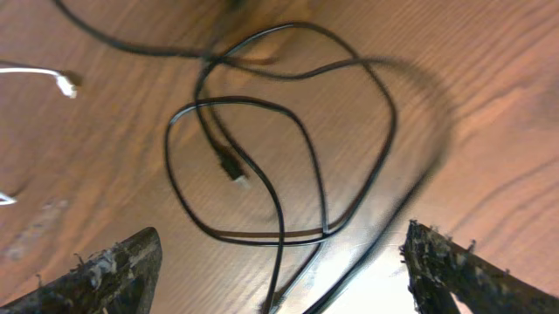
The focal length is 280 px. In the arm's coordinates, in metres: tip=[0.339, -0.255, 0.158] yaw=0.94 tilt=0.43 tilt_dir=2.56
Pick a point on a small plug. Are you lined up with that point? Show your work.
Small plug: at (232, 168)
Spot straight below the gripper: (281, 192)
Gap right in the picture ≈ -0.045 m
Gap up in the picture ≈ 0.022 m
Picture right, in the arm's axes = (cos(yaw), sin(yaw)) = (cos(0.94), sin(0.94)) = (0.590, 0.808)
Picture up, in the arm's axes = (-sin(yaw), cos(yaw)) = (-0.808, 0.590)
Move = gap right * picture right + gap up * picture up = -0.045 * (0.590, 0.808) + 0.022 * (-0.808, 0.590) = (-0.044, -0.023) m
Target = tip + move = (0.339, -0.255) + (-0.044, -0.023) = (0.295, -0.278) m
Distance to move = sqrt((-0.044)^2 + (-0.023)^2) = 0.050 m
Lined up (within 0.02 m)? 0.050 >= 0.02, so no
